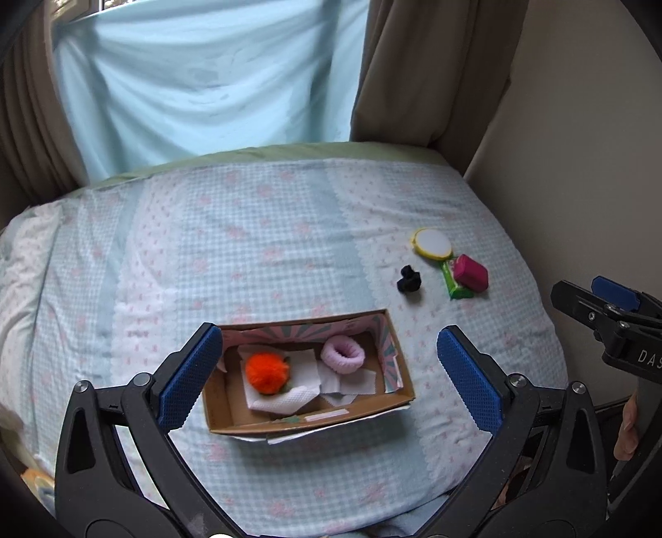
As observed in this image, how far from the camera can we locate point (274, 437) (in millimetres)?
293

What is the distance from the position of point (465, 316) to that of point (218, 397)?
0.559 meters

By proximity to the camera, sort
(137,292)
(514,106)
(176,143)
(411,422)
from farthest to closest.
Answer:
(176,143)
(514,106)
(137,292)
(411,422)

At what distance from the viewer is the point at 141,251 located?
52.8cm

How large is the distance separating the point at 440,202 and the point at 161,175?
2.991 feet

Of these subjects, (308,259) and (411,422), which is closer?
(411,422)

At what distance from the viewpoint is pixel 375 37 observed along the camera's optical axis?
606mm

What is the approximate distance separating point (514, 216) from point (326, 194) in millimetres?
756

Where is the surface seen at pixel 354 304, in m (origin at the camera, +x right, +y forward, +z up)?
(0.049, 0.544, -0.110)

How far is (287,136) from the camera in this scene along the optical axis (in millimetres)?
1047

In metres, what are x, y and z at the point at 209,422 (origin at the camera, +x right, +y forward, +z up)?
(-0.179, 0.280, -0.247)

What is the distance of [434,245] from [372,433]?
1.552ft

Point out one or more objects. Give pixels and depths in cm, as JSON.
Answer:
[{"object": "bed", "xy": [290, 232], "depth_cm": 62.3}]

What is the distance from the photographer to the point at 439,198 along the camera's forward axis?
30.39 inches

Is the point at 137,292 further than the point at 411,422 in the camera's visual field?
Yes

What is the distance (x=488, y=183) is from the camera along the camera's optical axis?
0.937m

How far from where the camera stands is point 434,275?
0.608 m

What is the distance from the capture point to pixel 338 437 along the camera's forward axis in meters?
0.376
